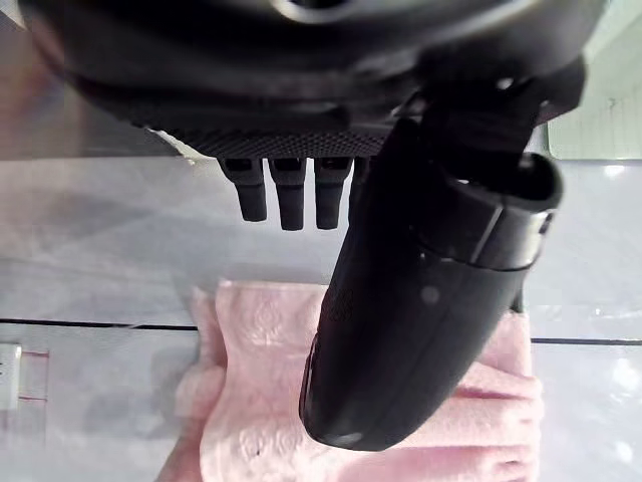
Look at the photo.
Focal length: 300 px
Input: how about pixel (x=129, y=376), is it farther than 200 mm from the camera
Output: Yep.
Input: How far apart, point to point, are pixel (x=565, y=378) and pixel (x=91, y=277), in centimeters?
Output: Roughly 62.8 cm.
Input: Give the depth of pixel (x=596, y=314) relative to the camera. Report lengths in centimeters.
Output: Roughly 36.7 cm.
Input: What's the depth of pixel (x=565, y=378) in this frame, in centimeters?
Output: Roughly 36.6 cm.
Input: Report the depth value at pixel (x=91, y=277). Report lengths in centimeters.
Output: Roughly 43.4 cm.
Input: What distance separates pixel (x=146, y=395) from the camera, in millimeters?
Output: Roughly 412 mm.
